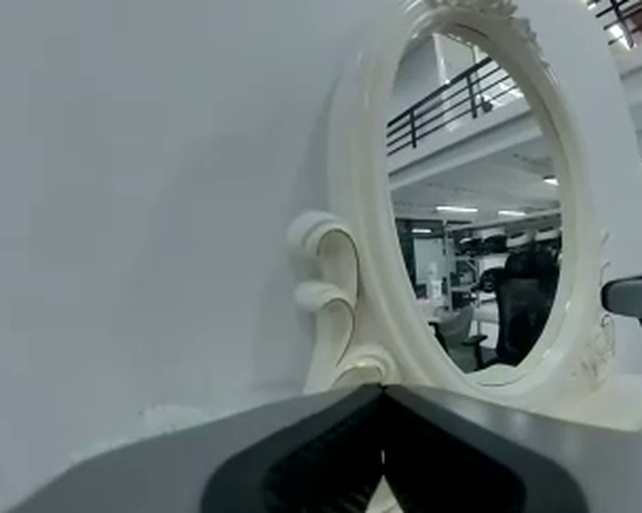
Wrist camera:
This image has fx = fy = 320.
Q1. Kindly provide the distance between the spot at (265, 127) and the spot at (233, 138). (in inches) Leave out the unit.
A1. 1.4

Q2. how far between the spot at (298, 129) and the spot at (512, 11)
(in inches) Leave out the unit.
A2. 18.3

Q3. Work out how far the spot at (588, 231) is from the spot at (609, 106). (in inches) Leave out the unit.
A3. 21.4

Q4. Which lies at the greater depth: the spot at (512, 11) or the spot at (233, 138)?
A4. spot at (512, 11)

